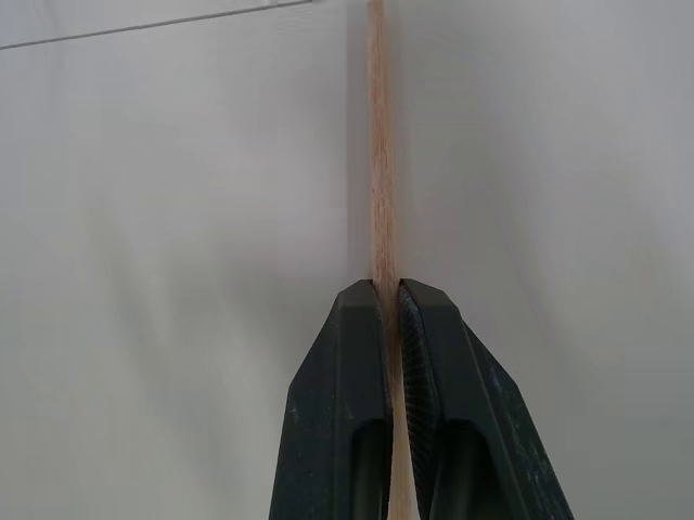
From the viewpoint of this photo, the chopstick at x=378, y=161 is 11 cm away.
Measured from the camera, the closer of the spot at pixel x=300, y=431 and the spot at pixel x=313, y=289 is the spot at pixel x=300, y=431.
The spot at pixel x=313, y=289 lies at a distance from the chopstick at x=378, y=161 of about 4 cm.
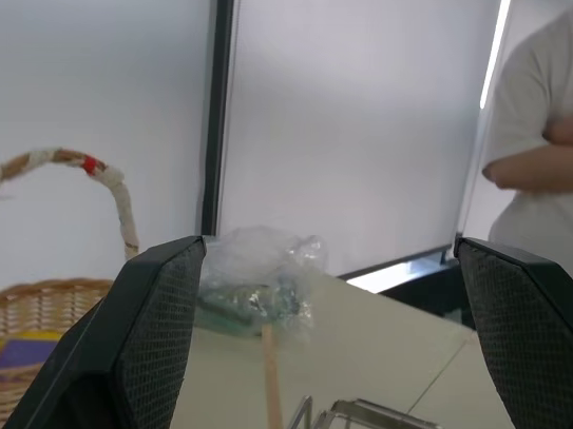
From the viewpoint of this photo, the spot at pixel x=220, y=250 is 66 cm away.
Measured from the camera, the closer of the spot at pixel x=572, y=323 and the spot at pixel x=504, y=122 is the spot at pixel x=572, y=323.
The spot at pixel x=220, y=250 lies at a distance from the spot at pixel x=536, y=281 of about 61 cm.
